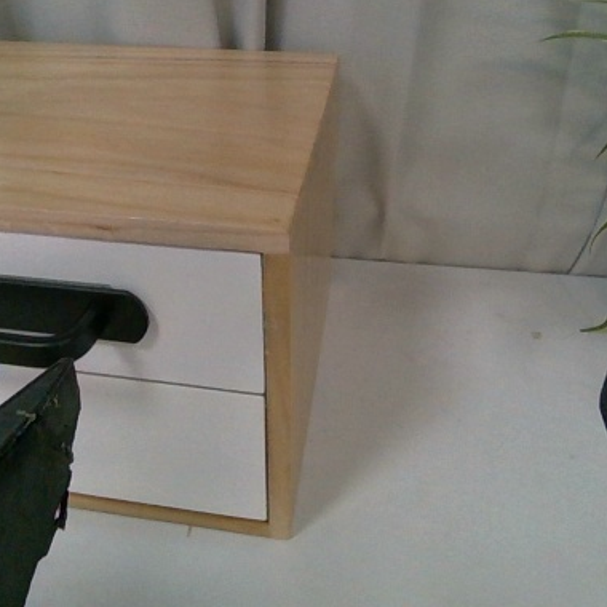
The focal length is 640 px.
The straight-line distance between the gripper tips and the drawer located at (202, 294) is 18.0 centimeters.
